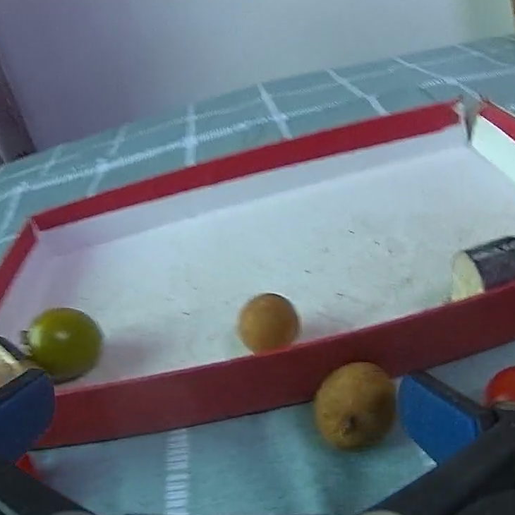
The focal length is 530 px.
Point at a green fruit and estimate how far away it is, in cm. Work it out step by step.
Pixel: (63, 339)
Endpoints: (38, 315), (91, 368)
Size in the image = √((91 - 38)² + (368 - 315)²) = 75 px
True size ≈ 3.4 cm
Distance from the camera = focal length × true size / size in the image = 530 × 3.4 / 75 = 24.0 cm
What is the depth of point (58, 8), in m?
1.131
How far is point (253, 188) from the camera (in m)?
0.344
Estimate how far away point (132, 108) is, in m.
1.235
